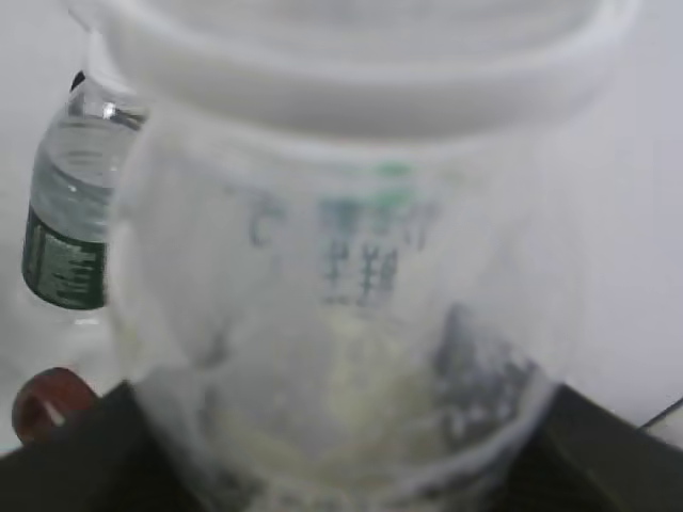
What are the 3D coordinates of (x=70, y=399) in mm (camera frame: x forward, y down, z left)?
(207, 64, 107)

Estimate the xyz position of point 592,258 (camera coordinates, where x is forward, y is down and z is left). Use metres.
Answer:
(0.325, 0.013, -0.153)

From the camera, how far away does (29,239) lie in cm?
26.1

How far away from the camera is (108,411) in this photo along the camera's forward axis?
0.077 metres

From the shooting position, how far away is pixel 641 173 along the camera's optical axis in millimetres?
299

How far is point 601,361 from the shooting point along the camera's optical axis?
1.117 ft

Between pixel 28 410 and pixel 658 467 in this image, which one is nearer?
pixel 658 467

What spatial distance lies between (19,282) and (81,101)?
11.0 cm

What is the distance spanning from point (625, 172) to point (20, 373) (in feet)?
1.125

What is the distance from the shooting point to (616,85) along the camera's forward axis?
0.296 m

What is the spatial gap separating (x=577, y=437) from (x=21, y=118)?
1.270 ft

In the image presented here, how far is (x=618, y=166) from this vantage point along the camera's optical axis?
304 mm

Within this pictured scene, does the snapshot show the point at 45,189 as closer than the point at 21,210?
Yes

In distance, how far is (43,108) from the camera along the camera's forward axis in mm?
350

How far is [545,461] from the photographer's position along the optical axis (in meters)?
0.064

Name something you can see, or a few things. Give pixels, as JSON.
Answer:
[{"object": "bottle", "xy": [352, 278]}]

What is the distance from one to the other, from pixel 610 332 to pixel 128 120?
307 millimetres

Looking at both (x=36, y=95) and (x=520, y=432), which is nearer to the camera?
(x=520, y=432)
